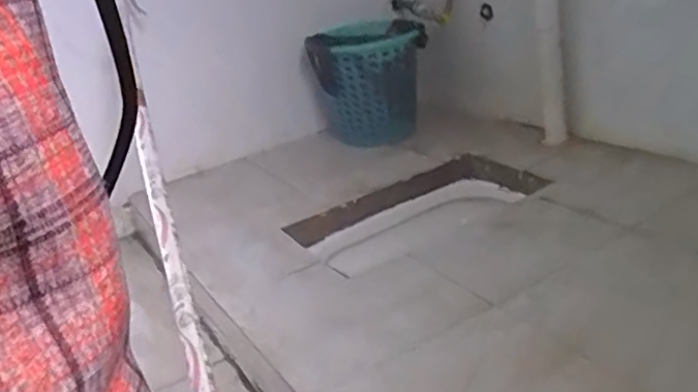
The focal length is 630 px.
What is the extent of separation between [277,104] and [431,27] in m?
0.502

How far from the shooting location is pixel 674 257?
983 mm

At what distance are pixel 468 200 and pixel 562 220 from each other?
29.5 cm

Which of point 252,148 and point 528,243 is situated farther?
point 252,148

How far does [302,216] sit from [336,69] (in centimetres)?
42.0

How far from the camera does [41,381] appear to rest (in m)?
0.156

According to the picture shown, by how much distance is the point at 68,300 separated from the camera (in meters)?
0.167

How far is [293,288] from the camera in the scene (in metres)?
1.042

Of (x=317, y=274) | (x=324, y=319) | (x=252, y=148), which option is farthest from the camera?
(x=252, y=148)

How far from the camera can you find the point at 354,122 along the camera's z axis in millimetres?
1618

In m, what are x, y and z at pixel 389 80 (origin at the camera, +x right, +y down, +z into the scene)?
(0.100, -0.288, 1.564)

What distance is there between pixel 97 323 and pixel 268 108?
1525mm

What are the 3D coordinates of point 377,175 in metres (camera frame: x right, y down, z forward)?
(0.072, -0.052, 1.571)

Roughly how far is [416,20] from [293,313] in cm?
108.1

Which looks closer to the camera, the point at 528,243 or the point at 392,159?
the point at 528,243

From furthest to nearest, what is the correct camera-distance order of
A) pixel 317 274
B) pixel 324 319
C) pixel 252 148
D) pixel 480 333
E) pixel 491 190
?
pixel 252 148 > pixel 491 190 > pixel 317 274 > pixel 324 319 > pixel 480 333

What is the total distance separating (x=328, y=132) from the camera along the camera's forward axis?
5.413 feet

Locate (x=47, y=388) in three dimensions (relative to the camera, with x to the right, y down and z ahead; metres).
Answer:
(-0.073, 0.047, 0.156)

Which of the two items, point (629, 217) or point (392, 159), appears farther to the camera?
point (392, 159)

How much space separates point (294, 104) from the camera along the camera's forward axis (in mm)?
1642

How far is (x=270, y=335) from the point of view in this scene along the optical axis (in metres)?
0.915

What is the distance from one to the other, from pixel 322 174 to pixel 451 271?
1.884 ft

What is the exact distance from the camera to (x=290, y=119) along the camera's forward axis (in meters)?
1.652
